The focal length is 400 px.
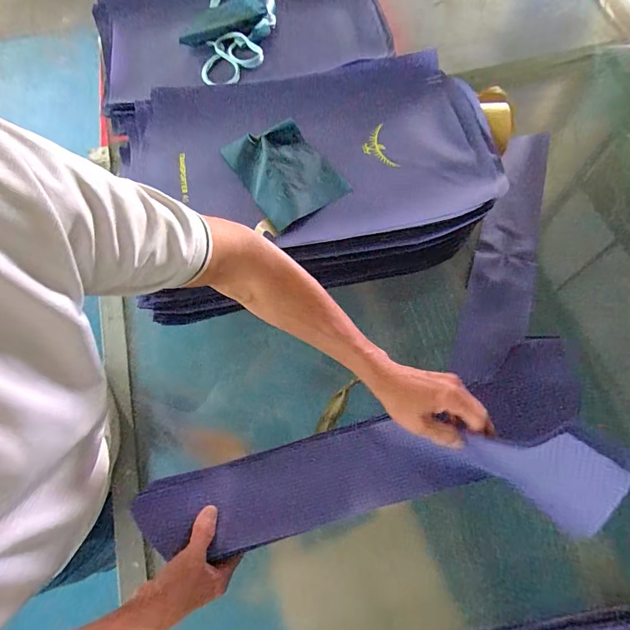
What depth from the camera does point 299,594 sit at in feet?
2.241

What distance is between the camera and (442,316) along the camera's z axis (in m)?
0.683

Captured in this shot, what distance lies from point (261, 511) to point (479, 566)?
0.402m

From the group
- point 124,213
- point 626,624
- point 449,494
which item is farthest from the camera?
point 449,494

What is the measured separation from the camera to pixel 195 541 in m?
0.460

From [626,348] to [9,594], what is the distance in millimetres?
874

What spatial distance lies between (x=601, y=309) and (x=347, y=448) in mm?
531

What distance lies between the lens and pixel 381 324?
0.709 m

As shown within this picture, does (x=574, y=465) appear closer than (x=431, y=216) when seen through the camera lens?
Yes

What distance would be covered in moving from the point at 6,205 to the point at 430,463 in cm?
48.4

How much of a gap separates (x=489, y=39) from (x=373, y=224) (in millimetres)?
540

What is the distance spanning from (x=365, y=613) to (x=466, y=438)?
408 mm

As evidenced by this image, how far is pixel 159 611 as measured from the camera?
0.408 meters

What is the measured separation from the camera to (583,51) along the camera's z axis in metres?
0.805

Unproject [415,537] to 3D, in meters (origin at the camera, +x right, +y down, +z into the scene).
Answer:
(0.176, 0.389, 0.707)

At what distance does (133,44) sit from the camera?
2.704 ft

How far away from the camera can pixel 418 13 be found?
90.2 cm

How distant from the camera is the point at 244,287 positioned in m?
0.411

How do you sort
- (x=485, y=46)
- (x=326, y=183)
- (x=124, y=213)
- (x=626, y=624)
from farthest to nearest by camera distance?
(x=485, y=46)
(x=326, y=183)
(x=626, y=624)
(x=124, y=213)

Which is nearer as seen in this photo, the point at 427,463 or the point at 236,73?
the point at 427,463

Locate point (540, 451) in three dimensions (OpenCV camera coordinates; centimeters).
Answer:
(22.1, 13.4, 39.6)

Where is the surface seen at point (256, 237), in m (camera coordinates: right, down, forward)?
(-0.058, -0.077, 0.402)

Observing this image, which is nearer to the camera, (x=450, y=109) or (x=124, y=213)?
(x=124, y=213)
